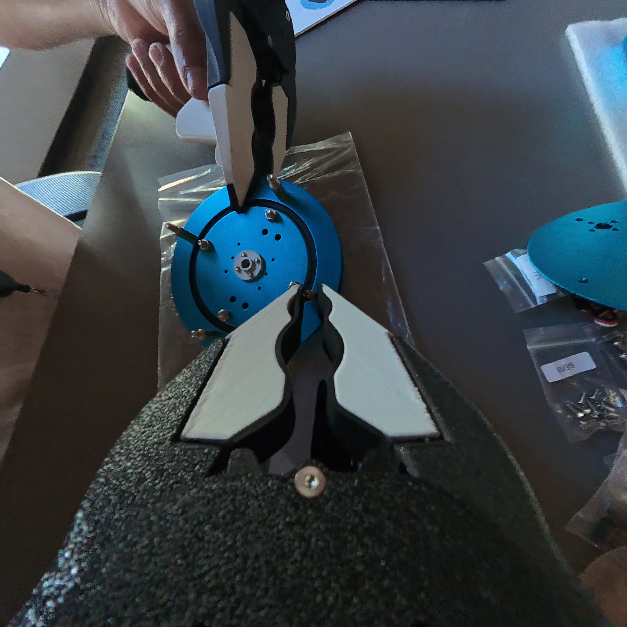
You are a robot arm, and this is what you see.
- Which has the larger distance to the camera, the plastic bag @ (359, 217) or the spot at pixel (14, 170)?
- The farther one is the spot at pixel (14, 170).
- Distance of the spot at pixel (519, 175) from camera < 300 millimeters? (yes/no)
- Yes.
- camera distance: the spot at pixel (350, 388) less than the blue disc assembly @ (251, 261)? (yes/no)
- Yes.
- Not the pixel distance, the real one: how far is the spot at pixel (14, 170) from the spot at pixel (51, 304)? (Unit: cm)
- It's about 166.1 centimeters.
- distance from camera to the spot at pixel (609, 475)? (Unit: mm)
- Its depth is about 132 millimeters.
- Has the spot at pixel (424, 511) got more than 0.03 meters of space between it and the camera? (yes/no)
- Yes.
